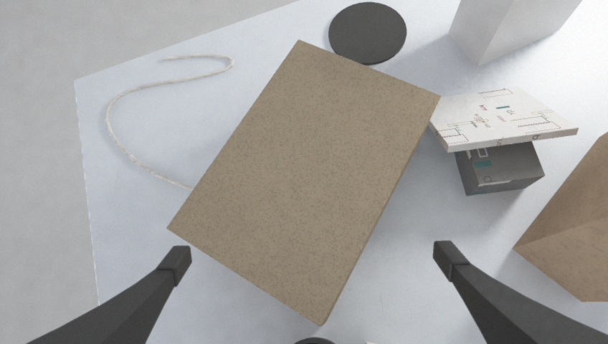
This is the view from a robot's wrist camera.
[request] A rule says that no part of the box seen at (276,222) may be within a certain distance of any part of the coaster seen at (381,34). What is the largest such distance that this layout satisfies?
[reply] 5.8 cm.
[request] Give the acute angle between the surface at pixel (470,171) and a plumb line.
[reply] 0 degrees.
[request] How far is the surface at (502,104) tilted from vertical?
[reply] 56 degrees.
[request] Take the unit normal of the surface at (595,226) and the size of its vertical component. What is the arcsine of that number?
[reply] 0 degrees.
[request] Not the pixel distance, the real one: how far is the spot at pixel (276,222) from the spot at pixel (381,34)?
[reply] 27.0 cm.
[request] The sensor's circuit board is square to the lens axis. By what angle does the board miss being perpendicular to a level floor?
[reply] 68 degrees.
